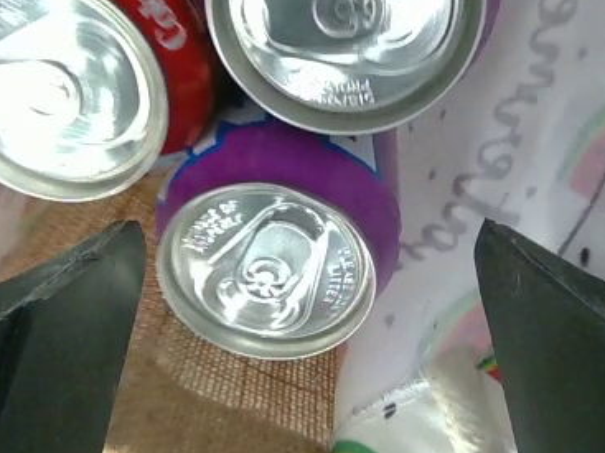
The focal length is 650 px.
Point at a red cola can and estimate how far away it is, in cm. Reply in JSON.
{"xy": [65, 50], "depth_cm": 13.4}
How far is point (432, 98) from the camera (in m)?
0.135
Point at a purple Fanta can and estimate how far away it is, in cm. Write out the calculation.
Pixel: (277, 214)
Edges: (159, 209), (395, 261)
Size in the image = sqrt((395 - 159)^2 + (261 - 209)^2) = 242 px
True size: about 6.1 cm
Depth = focal length * true size / size in the image = 650 * 6.1 / 242 = 16.4 cm
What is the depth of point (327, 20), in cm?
12.8
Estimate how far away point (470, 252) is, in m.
0.172
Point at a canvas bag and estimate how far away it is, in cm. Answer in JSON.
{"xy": [192, 401], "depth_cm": 16.0}
